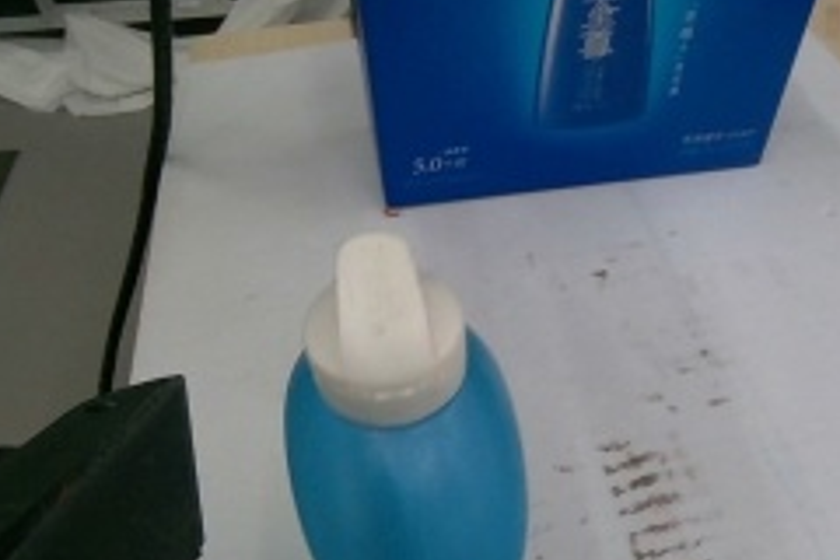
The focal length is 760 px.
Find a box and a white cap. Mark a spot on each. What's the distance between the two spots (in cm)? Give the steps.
Box: at (575, 64), depth ≈ 41.4 cm
White cap: at (386, 320), depth ≈ 14.3 cm
Difference in the image plane ≈ 17.1 cm
Depth difference = 41.4 − 14.3 = 27.1 cm
Total distance = √(difference in the image plane² + depth difference²) = √(17.1² + 27.1²) = 32.0 cm
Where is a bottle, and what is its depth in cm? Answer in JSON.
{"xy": [400, 421], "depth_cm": 15.1}
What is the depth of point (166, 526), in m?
0.085
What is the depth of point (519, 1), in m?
0.382
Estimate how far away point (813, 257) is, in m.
0.437
